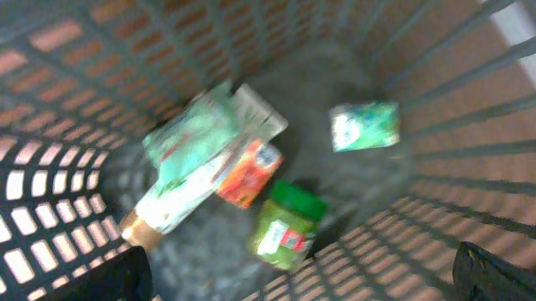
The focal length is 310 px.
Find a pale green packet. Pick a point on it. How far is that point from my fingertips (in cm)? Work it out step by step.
Where the fingertips would meet: at (300, 261), depth: about 9.5 cm
Pale green packet: at (363, 122), depth: about 37.0 cm
Forward = object depth - fingertip depth = 37.0 - 9.5 = 27.5 cm
Right of the fingertips: about 7.3 cm
Down from the fingertips: about -6.9 cm
Distance = sqrt(forward^2 + right^2 + down^2) = sqrt(27.5^2 + 7.3^2 + (-6.9)^2) = 29.3 cm
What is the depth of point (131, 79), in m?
0.26
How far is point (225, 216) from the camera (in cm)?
38.3
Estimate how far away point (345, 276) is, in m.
0.29
